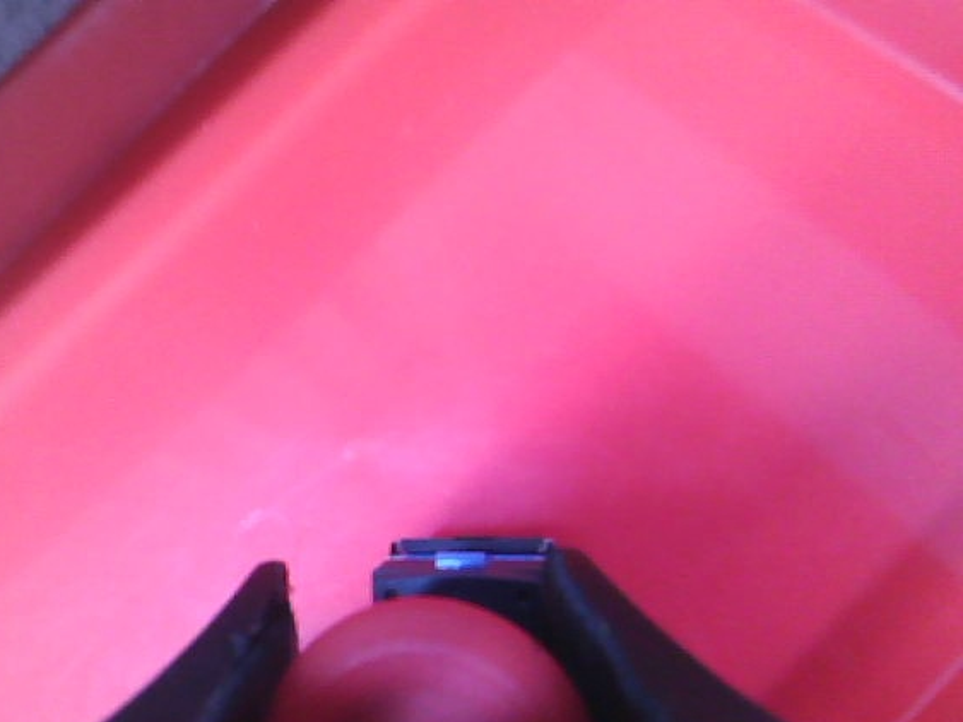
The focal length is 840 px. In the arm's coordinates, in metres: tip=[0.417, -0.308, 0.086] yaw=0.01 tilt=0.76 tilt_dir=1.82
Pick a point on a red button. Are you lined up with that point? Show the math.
Red button: pixel (442, 712)
Going straight down, the gripper lands at: (432, 622)
Offset right in the image ≈ 0.007 m
Offset up in the image ≈ -0.012 m
Image right, in the arm's axes = (cos(yaw), sin(yaw)) = (cos(0.01), sin(0.01)) = (1.000, 0.010)
Image up, in the arm's axes = (-sin(yaw), cos(yaw)) = (-0.010, 1.000)
Move = offset right · image right + offset up · image up = 0.007 · (1.000, 0.010) + (-0.012) · (-0.010, 1.000) = (0.007, -0.012) m
New position = tip + move = (0.417, -0.308) + (0.007, -0.012) = (0.424, -0.320) m
Distance to move = √(0.007² + (-0.012)²) = 0.014 m
Lined up (within 0.02 m)? 0.014 < 0.02, so yes
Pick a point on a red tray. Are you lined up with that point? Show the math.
Red tray: pixel (553, 257)
Going straight down, the gripper lands at: (432, 622)
Offset right in the image ≈ 0.019 m
Offset up in the image ≈ 0.083 m
Image right, in the arm's axes = (cos(yaw), sin(yaw)) = (cos(0.01), sin(0.01)) = (1.000, 0.010)
Image up, in the arm's axes = (-sin(yaw), cos(yaw)) = (-0.010, 1.000)
Move = offset right · image right + offset up · image up = 0.019 · (1.000, 0.010) + 0.083 · (-0.010, 1.000) = (0.018, 0.083) m
New position = tip + move = (0.417, -0.308) + (0.018, 0.083) = (0.435, -0.225) m
Distance to move = √(0.018² + 0.083²) = 0.085 m
Lined up (within 0.02 m)? 0.085 ≥ 0.02, so no
